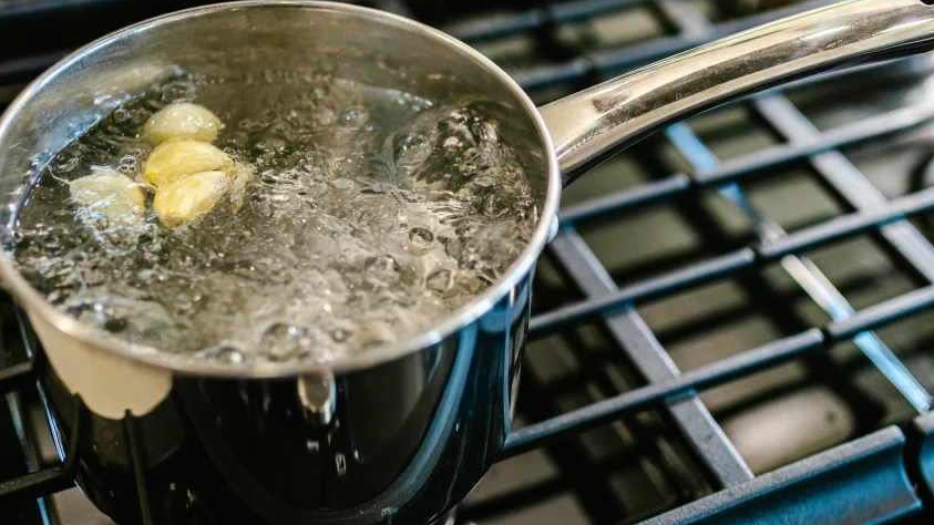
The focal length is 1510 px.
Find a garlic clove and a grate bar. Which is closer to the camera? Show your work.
Garlic clove: at (182, 161), depth ~ 46.9 cm
Grate bar: at (591, 265), depth ~ 54.5 cm
Comparison: 46.9 < 54.5
Closer: garlic clove
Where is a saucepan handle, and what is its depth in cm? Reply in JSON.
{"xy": [771, 60], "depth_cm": 47.4}
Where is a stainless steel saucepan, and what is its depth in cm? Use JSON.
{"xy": [413, 388], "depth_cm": 39.5}
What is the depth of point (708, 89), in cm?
47.3
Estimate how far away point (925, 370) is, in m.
0.55
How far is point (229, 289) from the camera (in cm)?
44.4
